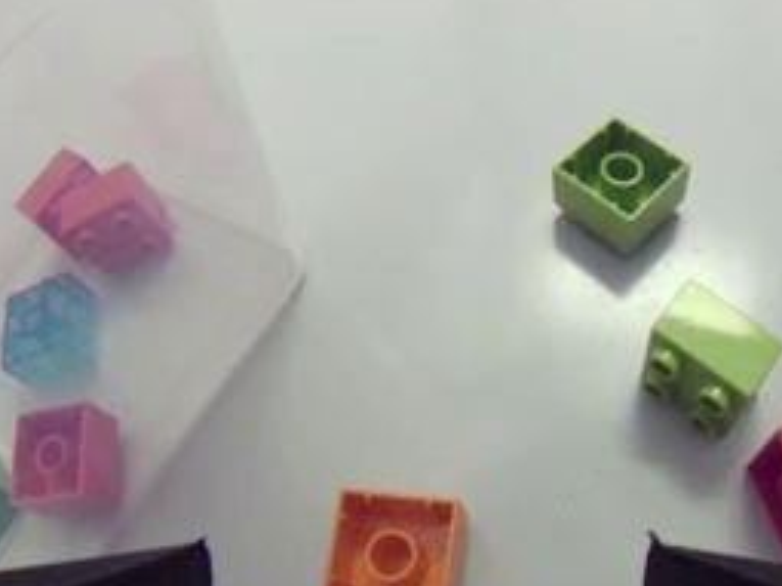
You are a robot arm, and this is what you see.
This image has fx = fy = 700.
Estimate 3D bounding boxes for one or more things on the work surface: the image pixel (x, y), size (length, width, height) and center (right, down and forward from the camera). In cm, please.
green toy block: [617, 185], [3.7, 3.5, 2.3], [7.3, -3.4, 21.3] cm

